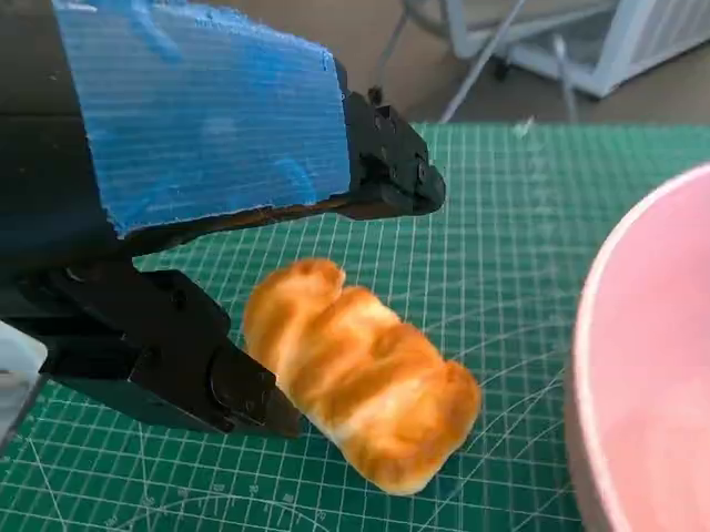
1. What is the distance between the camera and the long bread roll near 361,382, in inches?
roughly 6.5 inches
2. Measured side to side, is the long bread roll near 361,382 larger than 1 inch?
yes
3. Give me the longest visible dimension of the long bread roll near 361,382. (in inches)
roughly 4.2 inches
